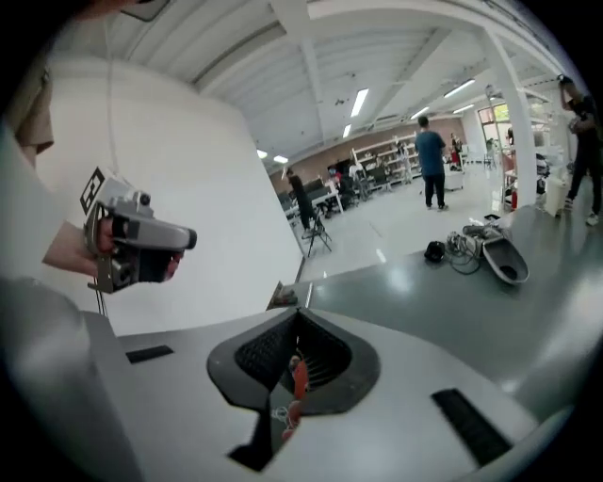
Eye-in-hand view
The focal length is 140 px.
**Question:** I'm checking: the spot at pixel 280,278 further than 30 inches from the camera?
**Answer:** yes

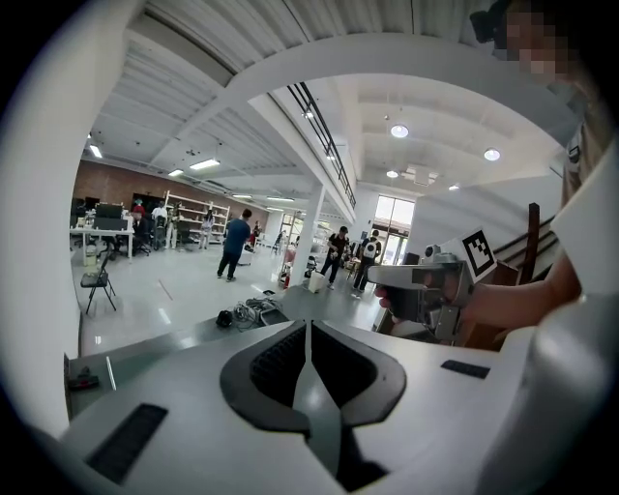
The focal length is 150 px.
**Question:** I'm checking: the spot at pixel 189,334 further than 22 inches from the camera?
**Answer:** yes

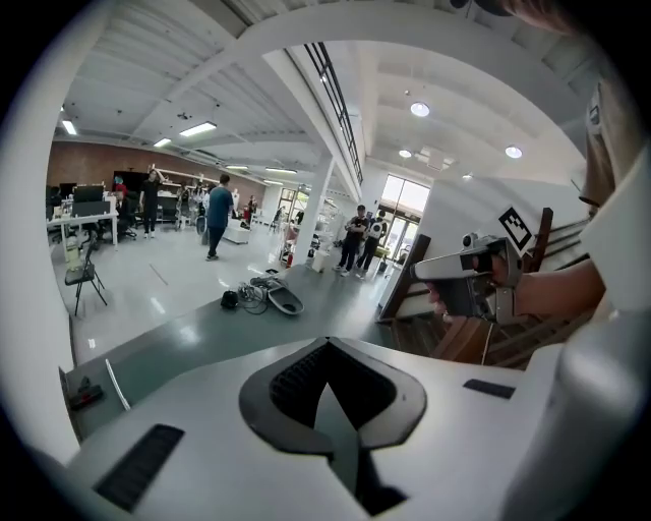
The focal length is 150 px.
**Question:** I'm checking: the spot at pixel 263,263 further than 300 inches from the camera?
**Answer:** no

